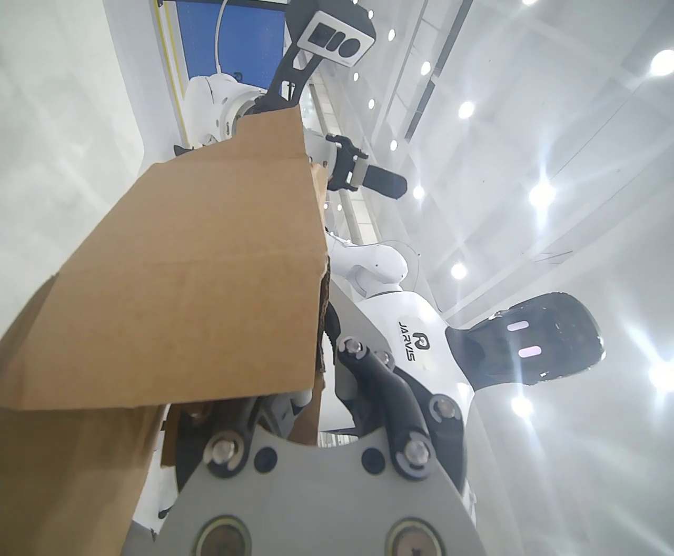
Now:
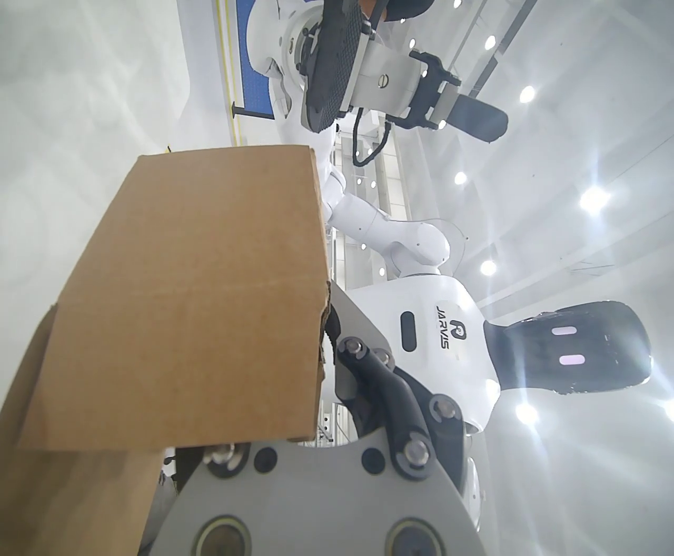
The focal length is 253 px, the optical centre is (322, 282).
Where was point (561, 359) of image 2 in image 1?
[520, 352]
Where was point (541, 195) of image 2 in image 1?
[493, 198]
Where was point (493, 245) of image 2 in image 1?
[459, 249]
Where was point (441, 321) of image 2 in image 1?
[404, 335]
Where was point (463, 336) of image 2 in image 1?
[427, 346]
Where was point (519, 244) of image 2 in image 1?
[482, 245]
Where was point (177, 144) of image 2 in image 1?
hidden
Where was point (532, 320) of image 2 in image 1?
[489, 320]
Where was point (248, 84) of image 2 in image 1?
hidden
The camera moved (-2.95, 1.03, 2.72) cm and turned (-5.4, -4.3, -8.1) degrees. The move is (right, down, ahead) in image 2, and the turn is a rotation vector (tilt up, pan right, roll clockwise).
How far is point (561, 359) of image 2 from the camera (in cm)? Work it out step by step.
Match in image 1: (520, 352)
Lens distortion: too large to triangulate
Depth: about 42.2 cm
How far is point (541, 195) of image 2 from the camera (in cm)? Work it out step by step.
Match in image 1: (493, 198)
Lens distortion: too large to triangulate
Depth: about 355.9 cm
